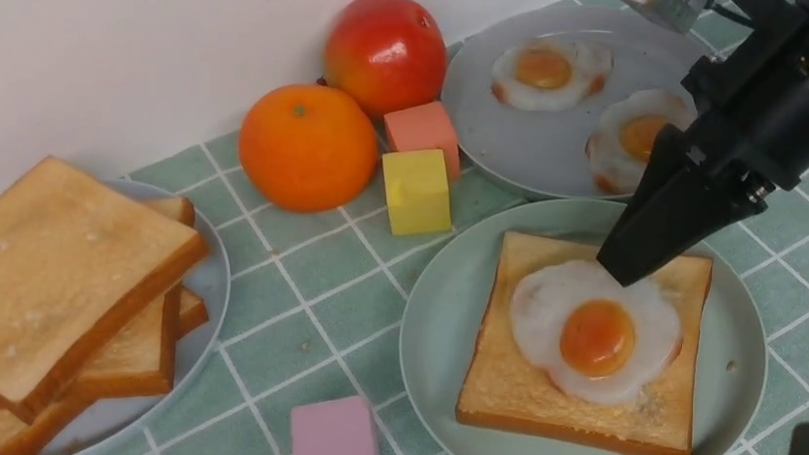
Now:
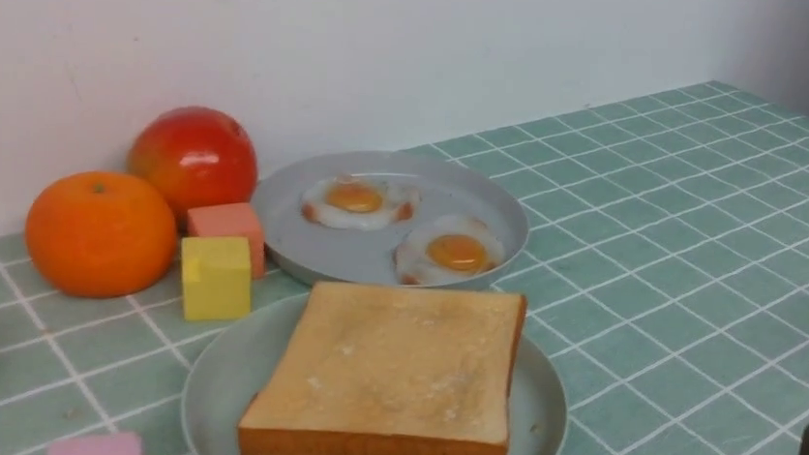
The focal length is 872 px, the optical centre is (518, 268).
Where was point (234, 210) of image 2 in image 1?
[428, 115]
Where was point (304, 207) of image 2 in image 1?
[494, 86]
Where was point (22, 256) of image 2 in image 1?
[239, 164]
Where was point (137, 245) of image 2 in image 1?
[343, 166]
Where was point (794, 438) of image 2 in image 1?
out of view
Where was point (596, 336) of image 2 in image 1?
[800, 243]
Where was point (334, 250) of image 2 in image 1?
[527, 141]
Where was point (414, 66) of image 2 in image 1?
out of view
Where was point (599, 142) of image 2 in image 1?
out of view
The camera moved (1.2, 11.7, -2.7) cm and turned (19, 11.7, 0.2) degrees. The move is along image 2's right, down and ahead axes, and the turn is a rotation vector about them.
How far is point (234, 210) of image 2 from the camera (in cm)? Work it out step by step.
Same point in image 1: (428, 115)
Lens distortion: small
Without the rotation = (428, 115) rotated by (-19, -11.7, -0.2) degrees = (240, 408)
Shift in y = 408 - 210 = 198 px
Pixels from centre = 408 - 268 = 140 px
Depth = (focal length · move down - pixels from centre · move ahead) / shift = (872 · 11.7 - 140 · (-2.7)) / 198 = (10202.4 - (-378)) / 198 = 10580.4 / 198 = 53.4 cm
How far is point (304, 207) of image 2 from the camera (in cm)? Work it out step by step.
Same point in image 1: (494, 86)
Lens distortion: small
Without the rotation = (494, 86) rotated by (-19, -11.7, -0.2) degrees = (312, 379)
Shift in y = 379 - 207 = 172 px
Pixels from centre = 379 - 268 = 111 px
Depth = (focal length · move down - pixels from centre · move ahead) / shift = (872 · 11.7 - 111 · (-2.7)) / 172 = (10202.4 - (-299.7)) / 172 = 10502.1 / 172 = 61.1 cm
